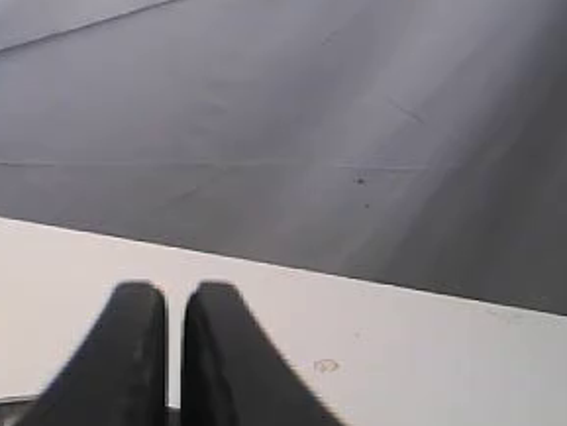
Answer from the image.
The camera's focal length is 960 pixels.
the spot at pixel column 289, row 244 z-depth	131 cm
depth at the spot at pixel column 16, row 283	64 cm
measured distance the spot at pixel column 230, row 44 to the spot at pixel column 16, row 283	64 cm
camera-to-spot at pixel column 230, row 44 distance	121 cm
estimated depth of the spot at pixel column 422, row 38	123 cm
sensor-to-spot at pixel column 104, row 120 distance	123 cm
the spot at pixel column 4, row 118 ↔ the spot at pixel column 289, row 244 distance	41 cm
